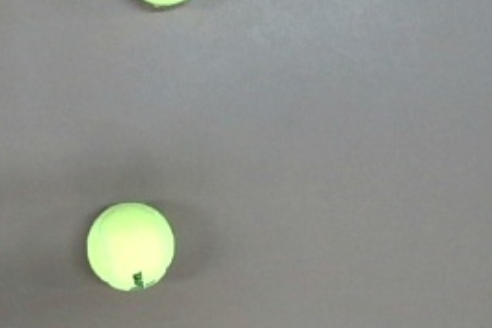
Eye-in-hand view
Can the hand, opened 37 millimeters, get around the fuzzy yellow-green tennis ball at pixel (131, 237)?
No
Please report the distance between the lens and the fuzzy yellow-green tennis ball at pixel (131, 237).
545 millimeters or so.
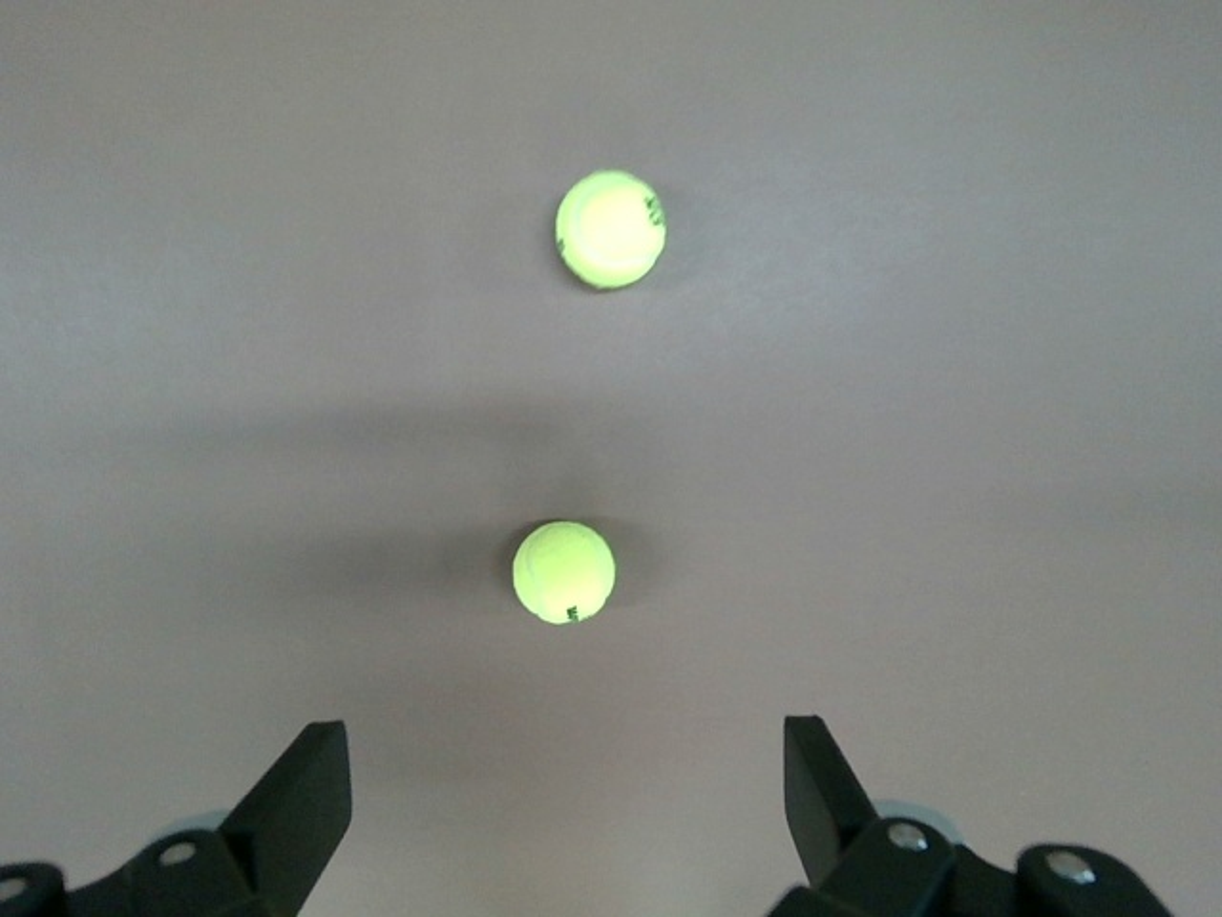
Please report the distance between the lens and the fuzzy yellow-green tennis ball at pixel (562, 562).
475 millimeters or so.
